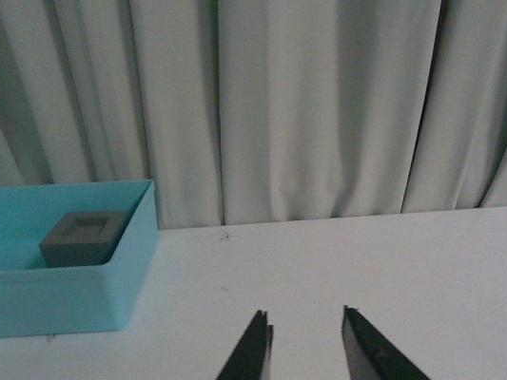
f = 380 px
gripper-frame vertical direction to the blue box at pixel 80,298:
down
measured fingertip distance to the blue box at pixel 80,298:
39.2 cm
